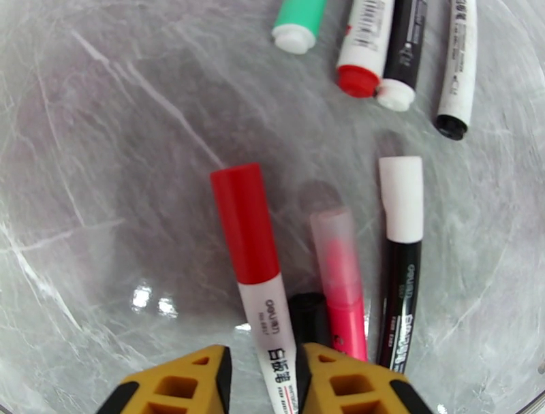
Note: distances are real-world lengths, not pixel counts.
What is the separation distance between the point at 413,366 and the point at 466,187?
101mm

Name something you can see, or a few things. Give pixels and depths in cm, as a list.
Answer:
- pink pen [339, 272]: 9.9 cm
- red cap [246, 225]: 8.9 cm
- white cap [401, 204]: 9.5 cm

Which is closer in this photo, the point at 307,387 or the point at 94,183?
the point at 307,387

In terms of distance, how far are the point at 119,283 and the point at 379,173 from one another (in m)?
0.11

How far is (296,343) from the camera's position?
0.10m

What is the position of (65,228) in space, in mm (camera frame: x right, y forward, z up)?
(-85, 97, -5)

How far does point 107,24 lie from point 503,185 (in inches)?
8.25

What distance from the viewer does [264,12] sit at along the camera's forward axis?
8.9 cm

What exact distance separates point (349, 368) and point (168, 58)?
4.72 inches

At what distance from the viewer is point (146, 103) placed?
0.09 m

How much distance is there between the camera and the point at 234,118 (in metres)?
0.10

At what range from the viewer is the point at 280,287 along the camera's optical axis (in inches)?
3.80

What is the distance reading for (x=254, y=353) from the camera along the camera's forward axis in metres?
0.12

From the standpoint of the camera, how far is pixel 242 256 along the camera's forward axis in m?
0.09

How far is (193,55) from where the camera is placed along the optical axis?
91mm

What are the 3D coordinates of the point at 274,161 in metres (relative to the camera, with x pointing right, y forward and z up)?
(0.003, 0.101, 0.019)

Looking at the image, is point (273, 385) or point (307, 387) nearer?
point (307, 387)
